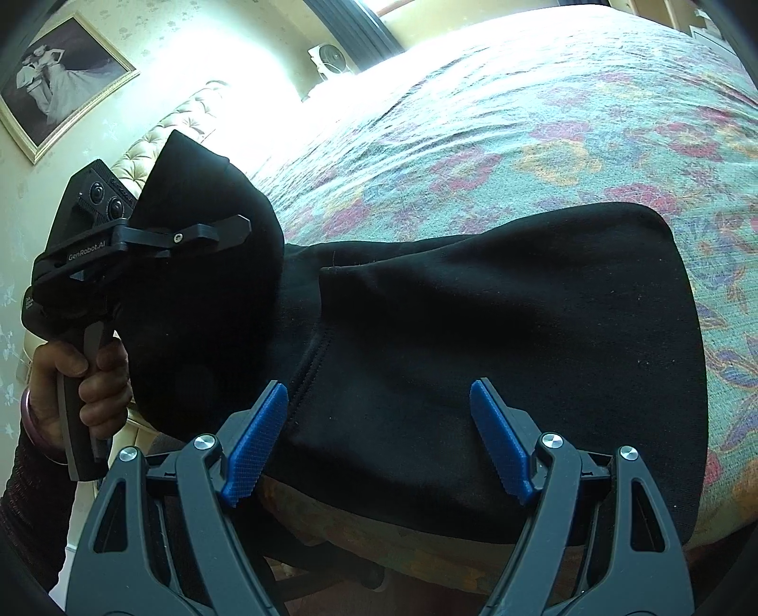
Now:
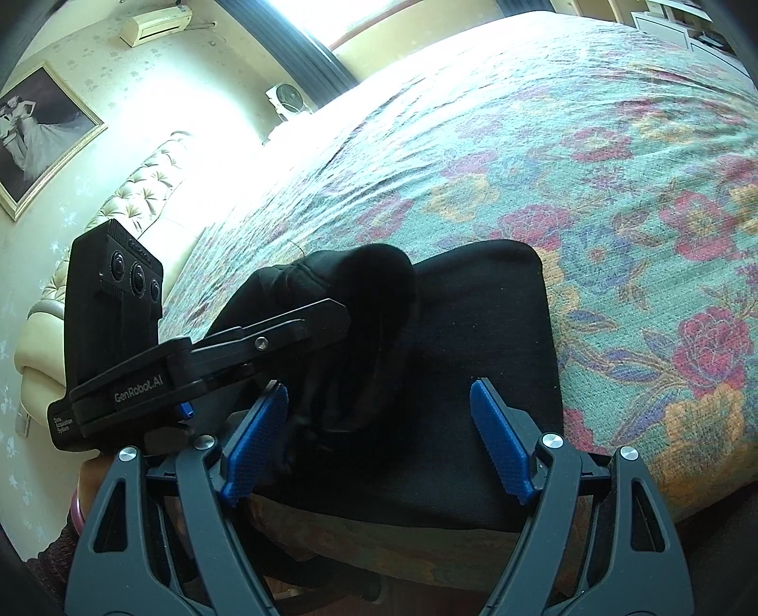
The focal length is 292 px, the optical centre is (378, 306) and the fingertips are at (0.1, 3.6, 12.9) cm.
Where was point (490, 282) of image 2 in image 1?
[633, 251]
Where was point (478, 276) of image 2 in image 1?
[620, 242]
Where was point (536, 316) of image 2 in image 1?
[680, 296]
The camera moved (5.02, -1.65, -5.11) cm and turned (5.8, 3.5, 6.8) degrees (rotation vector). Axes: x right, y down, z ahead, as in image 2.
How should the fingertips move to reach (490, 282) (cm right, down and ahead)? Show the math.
Same point in image 1: (633, 251)
Lens distortion: too large to triangulate
Depth by eye ≈ 14.9 cm
Right of the camera ≈ 6.1 cm
Down from the camera ≈ -1.3 cm
From the fingertips = (right, down, depth) - fingertips = (6.1, -1.3, 14.9) - (0.1, 3.6, 12.9) = (6.0, -4.9, 2.0) cm
Would the fingertips close on that exact spot? no
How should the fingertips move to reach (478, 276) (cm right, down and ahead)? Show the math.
Same point in image 1: (620, 242)
Lens distortion: too large to triangulate
Depth by eye ≈ 15.4 cm
Right of the camera ≈ 5.5 cm
Down from the camera ≈ -1.6 cm
From the fingertips = (right, down, depth) - fingertips = (5.5, -1.6, 15.4) - (0.1, 3.6, 12.9) = (5.4, -5.2, 2.5) cm
Would the fingertips close on that exact spot? no
